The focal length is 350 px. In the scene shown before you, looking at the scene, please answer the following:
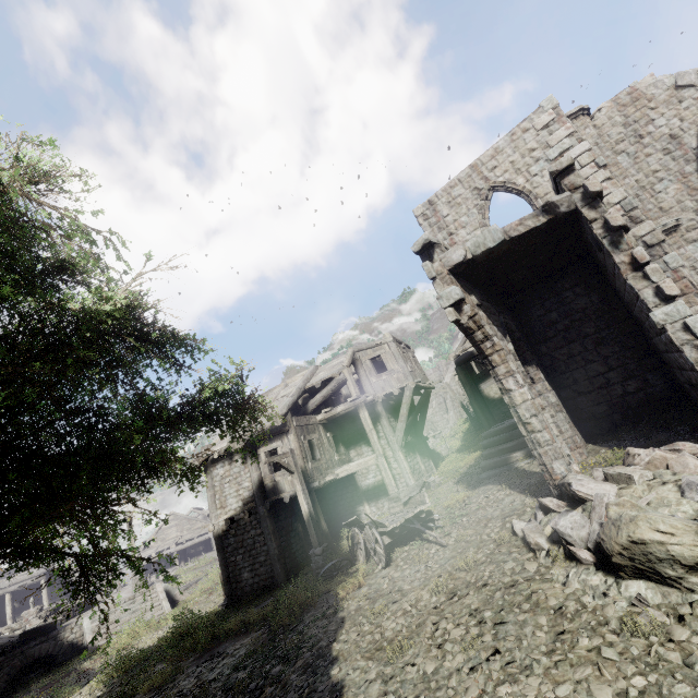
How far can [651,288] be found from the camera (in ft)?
22.4

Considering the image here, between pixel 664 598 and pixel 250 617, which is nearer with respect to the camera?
pixel 664 598

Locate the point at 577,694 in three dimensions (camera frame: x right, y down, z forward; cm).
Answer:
(228, 344, 348)

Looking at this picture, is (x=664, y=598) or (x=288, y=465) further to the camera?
(x=288, y=465)

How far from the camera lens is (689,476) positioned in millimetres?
5086

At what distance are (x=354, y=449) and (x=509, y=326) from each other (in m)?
11.1

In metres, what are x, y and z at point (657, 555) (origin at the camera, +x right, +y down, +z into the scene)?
(3.52, 2.36, 3.98)

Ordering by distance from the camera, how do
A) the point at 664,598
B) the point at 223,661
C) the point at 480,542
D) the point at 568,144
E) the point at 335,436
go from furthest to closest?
the point at 335,436
the point at 568,144
the point at 223,661
the point at 480,542
the point at 664,598

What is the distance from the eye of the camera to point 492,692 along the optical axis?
4.01 m

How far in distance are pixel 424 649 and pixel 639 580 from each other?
313 centimetres

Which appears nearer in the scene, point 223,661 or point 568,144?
point 223,661

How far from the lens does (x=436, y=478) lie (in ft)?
60.7

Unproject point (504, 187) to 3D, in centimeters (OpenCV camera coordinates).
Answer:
(580, -605, 1303)

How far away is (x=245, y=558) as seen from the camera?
1462 centimetres

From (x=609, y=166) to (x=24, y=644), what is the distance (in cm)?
3472

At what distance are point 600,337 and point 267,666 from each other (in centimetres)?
1255

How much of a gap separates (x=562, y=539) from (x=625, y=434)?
5.72 metres

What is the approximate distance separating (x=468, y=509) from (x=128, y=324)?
10323mm

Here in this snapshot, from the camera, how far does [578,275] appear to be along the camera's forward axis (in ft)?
37.9

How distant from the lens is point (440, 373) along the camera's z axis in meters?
56.5

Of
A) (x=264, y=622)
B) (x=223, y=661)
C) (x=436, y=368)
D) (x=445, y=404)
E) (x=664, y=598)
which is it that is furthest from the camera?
(x=436, y=368)

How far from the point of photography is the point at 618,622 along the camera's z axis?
13.4 feet

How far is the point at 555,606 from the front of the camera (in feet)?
15.8
